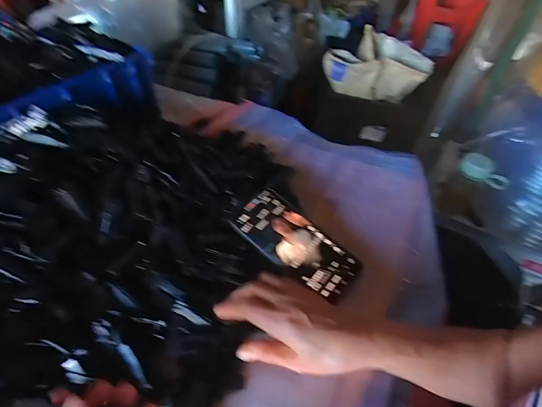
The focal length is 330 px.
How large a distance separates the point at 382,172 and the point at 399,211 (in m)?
0.089

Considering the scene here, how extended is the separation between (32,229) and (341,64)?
979 mm

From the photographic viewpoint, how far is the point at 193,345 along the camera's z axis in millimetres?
324

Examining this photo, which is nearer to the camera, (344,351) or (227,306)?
(344,351)

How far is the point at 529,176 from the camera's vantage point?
0.709 m

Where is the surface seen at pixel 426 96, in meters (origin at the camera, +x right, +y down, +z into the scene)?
(0.563, -0.388, 1.182)

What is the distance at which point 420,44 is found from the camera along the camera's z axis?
84.71 inches

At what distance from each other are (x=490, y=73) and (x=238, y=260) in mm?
940

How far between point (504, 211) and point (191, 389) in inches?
31.55

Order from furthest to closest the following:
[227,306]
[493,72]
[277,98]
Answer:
[277,98], [493,72], [227,306]

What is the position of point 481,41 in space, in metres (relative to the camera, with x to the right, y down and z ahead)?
(0.565, -0.435, 0.876)

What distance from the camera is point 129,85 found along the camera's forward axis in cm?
57.0

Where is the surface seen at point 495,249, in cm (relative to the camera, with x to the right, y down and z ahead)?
(48.5, 10.0, 70.4)

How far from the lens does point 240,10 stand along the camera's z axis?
1.002 m

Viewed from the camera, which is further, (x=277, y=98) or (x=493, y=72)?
(x=277, y=98)

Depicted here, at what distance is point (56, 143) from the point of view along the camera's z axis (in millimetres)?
402

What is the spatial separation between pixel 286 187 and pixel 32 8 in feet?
6.132

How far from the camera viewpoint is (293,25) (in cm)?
128.3

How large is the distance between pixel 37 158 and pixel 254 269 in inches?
11.21

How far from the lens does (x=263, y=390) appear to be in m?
0.315

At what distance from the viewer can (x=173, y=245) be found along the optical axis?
1.239 feet

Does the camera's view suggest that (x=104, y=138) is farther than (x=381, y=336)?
Yes

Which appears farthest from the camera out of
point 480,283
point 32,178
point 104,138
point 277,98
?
point 277,98
